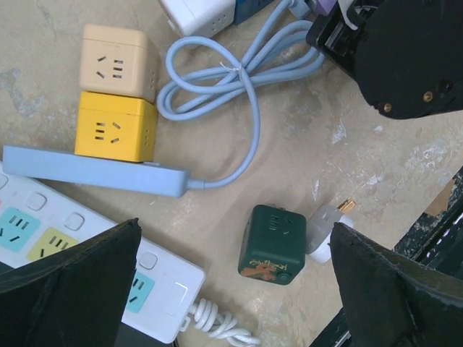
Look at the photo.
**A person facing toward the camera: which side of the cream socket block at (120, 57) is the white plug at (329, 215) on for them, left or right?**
left

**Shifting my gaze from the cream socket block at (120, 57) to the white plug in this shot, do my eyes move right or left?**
right

